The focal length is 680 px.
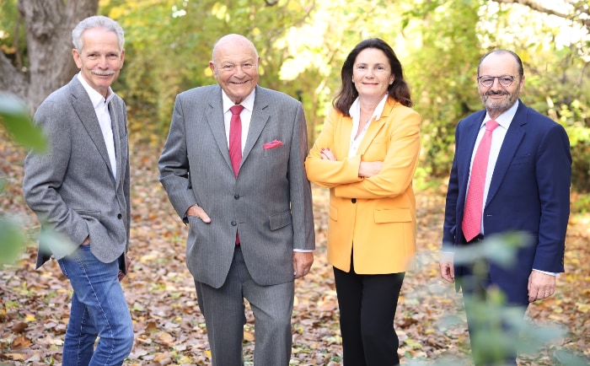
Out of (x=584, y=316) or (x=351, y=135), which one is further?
(x=584, y=316)

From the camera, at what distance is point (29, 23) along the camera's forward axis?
879 cm

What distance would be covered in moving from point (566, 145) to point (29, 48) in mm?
7625

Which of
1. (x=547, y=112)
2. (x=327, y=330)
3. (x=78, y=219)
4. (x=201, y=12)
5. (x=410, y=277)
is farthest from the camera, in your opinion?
(x=201, y=12)

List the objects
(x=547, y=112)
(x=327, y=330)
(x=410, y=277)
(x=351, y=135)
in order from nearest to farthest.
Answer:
1. (x=351, y=135)
2. (x=327, y=330)
3. (x=410, y=277)
4. (x=547, y=112)

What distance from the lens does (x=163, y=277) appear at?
7.62 m

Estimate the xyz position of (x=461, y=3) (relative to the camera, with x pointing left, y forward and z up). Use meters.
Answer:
(-1.82, 7.43, 1.96)

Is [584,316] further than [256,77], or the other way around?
[584,316]

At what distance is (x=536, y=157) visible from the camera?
10.9 ft

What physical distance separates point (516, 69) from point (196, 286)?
211 cm

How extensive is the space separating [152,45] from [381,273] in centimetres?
1333

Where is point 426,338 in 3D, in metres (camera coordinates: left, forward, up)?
(-1.15, 5.91, -1.35)

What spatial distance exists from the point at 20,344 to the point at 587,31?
5.19 meters

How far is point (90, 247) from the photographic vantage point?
331cm

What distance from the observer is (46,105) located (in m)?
3.26

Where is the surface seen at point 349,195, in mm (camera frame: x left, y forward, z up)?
(-301, 3760, -68)

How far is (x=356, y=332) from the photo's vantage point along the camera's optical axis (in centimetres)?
389

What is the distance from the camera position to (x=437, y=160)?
1433cm

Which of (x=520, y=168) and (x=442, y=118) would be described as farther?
(x=442, y=118)

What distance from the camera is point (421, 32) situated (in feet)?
38.8

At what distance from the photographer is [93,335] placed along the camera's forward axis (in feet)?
11.9

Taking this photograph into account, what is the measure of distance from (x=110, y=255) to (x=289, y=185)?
1051mm

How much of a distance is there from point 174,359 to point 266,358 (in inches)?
61.8
